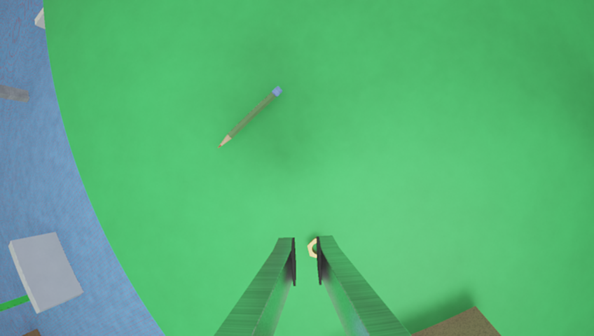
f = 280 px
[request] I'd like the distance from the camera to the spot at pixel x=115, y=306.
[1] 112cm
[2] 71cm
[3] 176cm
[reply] 1
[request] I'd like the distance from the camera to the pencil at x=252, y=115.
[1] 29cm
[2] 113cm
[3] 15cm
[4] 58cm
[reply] 1
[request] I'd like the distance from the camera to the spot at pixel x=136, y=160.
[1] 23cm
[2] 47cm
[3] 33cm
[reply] 3
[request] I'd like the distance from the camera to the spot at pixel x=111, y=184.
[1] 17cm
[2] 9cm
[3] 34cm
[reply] 3
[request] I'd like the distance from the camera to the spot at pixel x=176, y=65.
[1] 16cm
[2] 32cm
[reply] 2
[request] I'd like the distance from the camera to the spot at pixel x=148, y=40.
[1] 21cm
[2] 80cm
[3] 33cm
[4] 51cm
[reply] 3
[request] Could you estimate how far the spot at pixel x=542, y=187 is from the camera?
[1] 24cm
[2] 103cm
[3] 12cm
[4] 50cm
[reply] 1
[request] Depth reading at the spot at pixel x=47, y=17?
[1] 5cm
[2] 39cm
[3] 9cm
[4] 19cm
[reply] 2
